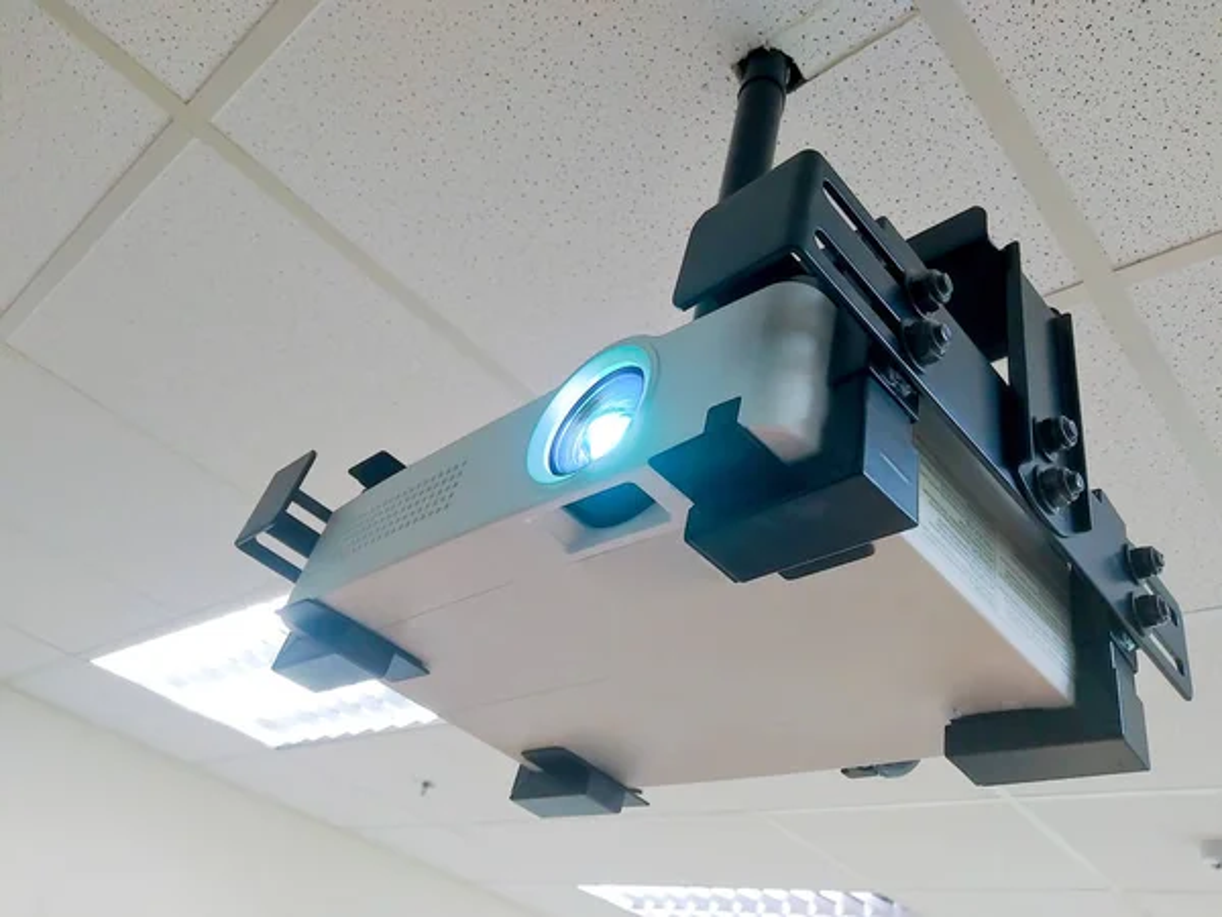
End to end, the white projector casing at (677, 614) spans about 0.378m.
